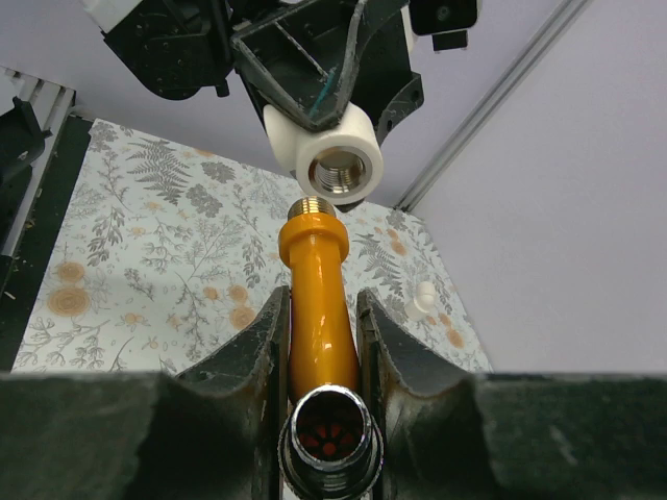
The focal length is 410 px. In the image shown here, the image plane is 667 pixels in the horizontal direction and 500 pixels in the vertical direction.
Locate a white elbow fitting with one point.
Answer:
(328, 156)

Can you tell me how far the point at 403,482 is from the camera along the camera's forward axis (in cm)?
7.0

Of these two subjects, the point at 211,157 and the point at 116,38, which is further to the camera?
the point at 211,157

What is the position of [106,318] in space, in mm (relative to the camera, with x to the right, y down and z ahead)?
(-252, 75, 454)

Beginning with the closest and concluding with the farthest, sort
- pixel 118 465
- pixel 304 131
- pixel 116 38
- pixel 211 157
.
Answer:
pixel 118 465, pixel 304 131, pixel 116 38, pixel 211 157

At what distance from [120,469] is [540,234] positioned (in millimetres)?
786

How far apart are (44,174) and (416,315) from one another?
0.599 meters

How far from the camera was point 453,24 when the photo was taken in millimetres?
255

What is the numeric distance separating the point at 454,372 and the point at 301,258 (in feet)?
0.256

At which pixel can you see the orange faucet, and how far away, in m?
[318, 297], 0.130 m

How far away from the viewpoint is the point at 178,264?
55.0 centimetres

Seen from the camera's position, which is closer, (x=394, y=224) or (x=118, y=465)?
(x=118, y=465)

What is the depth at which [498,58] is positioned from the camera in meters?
0.786

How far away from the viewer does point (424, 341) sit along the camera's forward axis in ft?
2.289

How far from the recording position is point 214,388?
66 millimetres

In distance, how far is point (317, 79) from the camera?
18.3cm

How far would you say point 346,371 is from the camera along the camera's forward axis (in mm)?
115

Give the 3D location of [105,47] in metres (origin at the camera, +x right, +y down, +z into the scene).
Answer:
(-0.354, -0.320, 0.633)

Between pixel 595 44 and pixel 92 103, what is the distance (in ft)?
2.834
